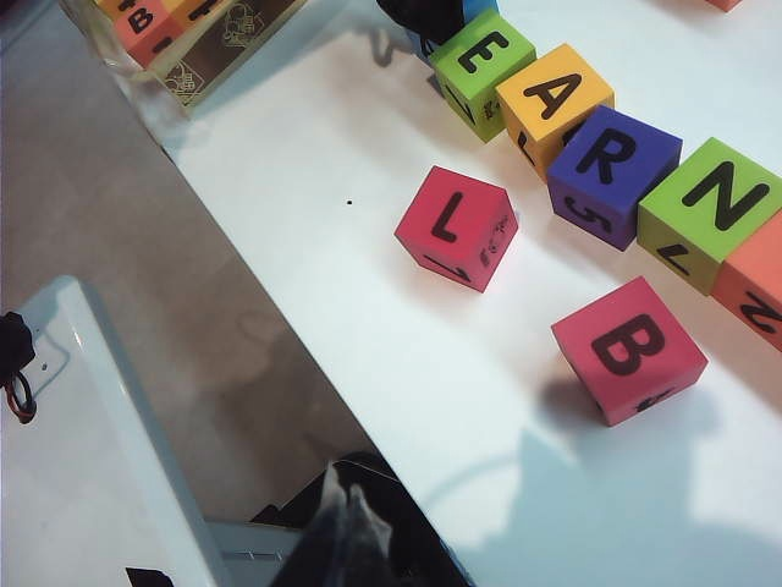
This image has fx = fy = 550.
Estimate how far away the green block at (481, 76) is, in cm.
36.1
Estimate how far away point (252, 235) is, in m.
0.44
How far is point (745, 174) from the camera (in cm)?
27.3
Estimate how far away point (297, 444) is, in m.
1.22
